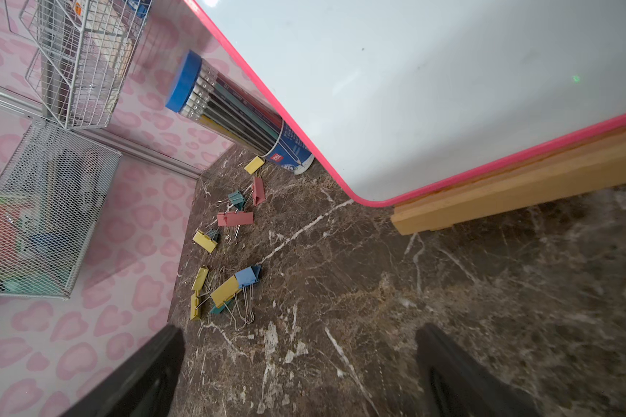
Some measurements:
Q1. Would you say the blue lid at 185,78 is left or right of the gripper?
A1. left

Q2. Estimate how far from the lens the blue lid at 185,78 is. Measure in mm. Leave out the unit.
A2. 259

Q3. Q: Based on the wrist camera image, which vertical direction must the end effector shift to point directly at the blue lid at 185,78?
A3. up

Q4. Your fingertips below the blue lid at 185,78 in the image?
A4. yes

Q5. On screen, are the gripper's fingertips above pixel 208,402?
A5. yes

